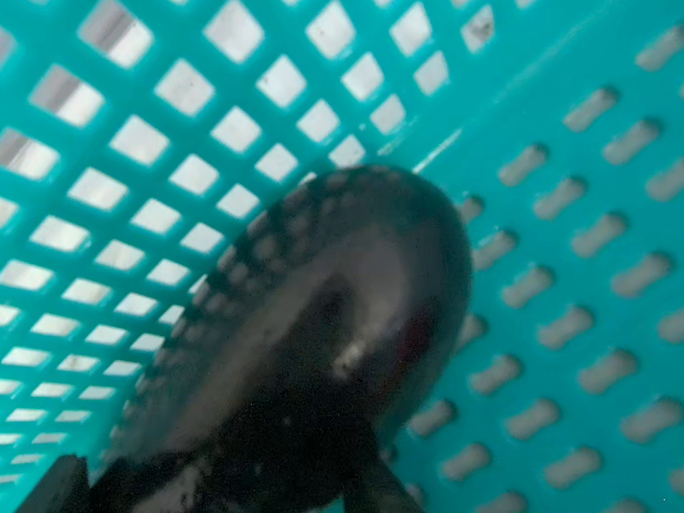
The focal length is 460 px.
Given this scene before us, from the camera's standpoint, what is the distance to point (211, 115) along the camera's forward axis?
2.91 inches

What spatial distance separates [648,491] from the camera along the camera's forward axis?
0.11 meters

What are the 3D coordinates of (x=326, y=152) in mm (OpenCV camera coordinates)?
(-4, -21, 99)

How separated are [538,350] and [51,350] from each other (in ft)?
0.34

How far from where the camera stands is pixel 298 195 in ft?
0.30

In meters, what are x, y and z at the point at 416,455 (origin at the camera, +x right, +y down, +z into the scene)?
(0.014, 0.041, 0.115)

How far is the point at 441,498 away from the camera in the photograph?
0.372ft

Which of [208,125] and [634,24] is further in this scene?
[634,24]

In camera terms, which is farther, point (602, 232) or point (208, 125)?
point (602, 232)

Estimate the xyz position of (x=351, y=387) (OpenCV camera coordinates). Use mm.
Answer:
(0, 20, 83)

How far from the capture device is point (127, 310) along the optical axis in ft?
0.32

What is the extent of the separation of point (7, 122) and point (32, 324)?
0.05 m

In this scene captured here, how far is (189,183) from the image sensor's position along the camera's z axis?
86mm

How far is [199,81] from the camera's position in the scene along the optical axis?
72 millimetres

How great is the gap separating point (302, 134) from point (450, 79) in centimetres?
3.6

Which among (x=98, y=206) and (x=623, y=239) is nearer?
(x=98, y=206)

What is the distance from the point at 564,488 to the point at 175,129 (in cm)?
9.8

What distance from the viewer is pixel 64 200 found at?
0.07 meters

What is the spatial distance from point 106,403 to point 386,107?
0.10 meters

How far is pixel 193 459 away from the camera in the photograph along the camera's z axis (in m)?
0.08

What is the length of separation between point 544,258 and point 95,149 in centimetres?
9.1
